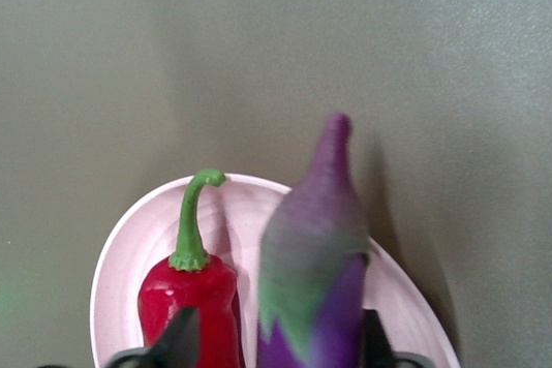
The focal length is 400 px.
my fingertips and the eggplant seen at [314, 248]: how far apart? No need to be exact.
68 mm

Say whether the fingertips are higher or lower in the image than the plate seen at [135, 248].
lower

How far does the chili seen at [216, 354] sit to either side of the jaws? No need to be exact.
left: 29 mm

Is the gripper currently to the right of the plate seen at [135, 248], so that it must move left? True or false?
true

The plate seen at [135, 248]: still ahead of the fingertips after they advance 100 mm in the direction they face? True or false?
false

